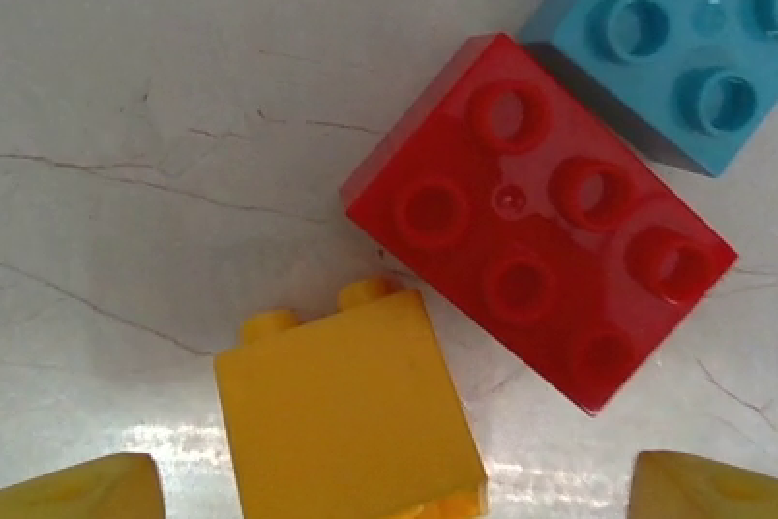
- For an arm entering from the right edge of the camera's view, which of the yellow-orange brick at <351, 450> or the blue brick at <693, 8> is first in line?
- the blue brick
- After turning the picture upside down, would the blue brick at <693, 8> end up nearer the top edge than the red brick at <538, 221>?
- no
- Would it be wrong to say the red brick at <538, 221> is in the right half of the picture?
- no
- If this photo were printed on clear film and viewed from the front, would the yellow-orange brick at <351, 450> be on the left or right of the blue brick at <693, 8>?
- left
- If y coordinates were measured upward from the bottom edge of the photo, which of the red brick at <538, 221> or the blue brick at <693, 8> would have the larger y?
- the blue brick
